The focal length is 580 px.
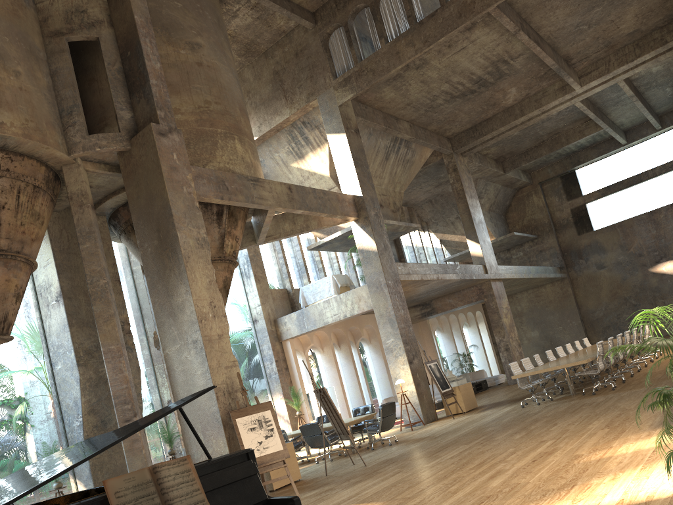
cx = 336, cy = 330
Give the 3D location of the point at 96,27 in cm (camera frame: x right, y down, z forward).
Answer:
(-419, -529, 1010)

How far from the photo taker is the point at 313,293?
17965mm

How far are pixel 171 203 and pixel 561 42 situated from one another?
13066 millimetres

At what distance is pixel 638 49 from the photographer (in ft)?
57.6

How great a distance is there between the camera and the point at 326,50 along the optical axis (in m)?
15.8

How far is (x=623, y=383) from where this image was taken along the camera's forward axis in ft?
41.0

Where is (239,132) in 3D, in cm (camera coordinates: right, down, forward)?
(-214, -438, 1277)

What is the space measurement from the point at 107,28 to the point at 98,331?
212 inches

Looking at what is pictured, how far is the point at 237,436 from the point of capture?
28.8ft

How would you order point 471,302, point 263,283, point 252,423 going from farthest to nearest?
point 471,302
point 263,283
point 252,423

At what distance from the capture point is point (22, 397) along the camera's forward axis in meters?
43.4

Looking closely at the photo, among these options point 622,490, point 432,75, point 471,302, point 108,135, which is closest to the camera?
point 622,490

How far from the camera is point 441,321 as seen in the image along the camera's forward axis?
87.8ft

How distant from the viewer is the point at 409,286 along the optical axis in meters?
17.2

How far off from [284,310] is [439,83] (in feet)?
27.3

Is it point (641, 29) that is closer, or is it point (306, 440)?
point (306, 440)

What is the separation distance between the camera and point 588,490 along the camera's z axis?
205 inches

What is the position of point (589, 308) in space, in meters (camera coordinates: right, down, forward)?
(12.25, -1.06, 27.93)

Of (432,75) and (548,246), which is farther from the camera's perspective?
(548,246)

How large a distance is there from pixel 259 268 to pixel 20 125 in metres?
9.86

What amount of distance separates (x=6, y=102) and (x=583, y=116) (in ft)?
68.8

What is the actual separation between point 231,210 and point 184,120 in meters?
2.06

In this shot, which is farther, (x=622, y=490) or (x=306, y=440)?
(x=306, y=440)
